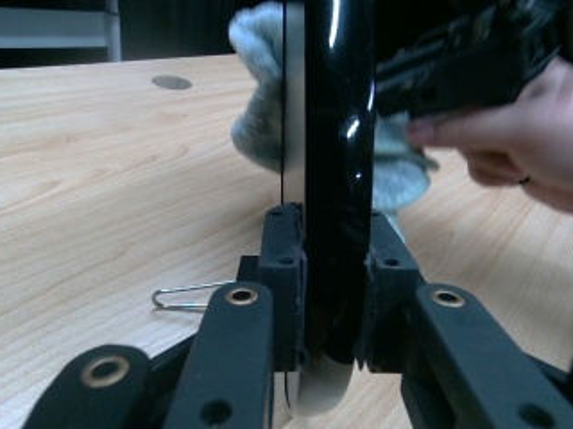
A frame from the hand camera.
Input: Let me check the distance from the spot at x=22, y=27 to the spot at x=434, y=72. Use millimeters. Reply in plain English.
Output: A straight line from the spot at x=22, y=27 to the spot at x=434, y=72 would be 1817 mm long.
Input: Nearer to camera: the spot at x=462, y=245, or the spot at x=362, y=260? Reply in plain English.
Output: Of the two, the spot at x=462, y=245 and the spot at x=362, y=260, the one nearest the camera is the spot at x=362, y=260.
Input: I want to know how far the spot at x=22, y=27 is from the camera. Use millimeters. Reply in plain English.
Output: The z-distance from the camera to the spot at x=22, y=27 is 1493 mm.
